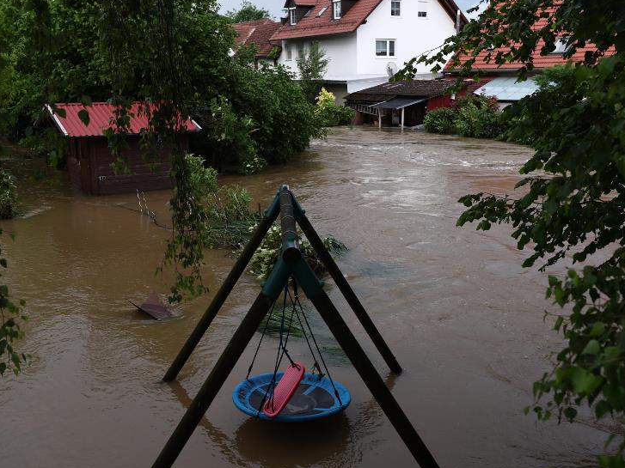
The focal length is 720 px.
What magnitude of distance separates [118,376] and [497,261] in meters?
7.31

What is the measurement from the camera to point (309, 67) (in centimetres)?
4208

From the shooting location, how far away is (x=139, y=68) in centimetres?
531

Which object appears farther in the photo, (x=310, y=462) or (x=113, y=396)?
(x=113, y=396)

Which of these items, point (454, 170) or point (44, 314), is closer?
point (44, 314)

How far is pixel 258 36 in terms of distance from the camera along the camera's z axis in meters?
51.4

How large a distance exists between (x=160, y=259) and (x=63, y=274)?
1.74 metres

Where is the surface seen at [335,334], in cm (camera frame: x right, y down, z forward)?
(16, 67, 477)

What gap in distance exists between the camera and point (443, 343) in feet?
30.8

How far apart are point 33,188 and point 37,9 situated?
19.2 m

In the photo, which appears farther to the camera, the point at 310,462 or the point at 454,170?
the point at 454,170

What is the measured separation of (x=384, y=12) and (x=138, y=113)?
125ft

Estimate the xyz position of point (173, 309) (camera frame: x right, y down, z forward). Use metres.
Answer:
(-2.04, 1.11, 10.56)

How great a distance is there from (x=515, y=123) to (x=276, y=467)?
3951mm

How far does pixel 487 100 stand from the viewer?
114 feet

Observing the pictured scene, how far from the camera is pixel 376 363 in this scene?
8.75 metres

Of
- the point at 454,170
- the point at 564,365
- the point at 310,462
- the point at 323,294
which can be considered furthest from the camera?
the point at 454,170

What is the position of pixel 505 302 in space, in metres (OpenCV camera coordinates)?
(2.95, 1.05, 10.83)

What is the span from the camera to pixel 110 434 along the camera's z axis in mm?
7172

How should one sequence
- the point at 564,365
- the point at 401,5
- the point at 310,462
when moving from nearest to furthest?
the point at 564,365, the point at 310,462, the point at 401,5

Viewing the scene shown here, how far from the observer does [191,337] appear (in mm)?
8037

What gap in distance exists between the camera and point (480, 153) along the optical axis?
28.3 metres

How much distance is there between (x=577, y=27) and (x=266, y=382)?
510cm
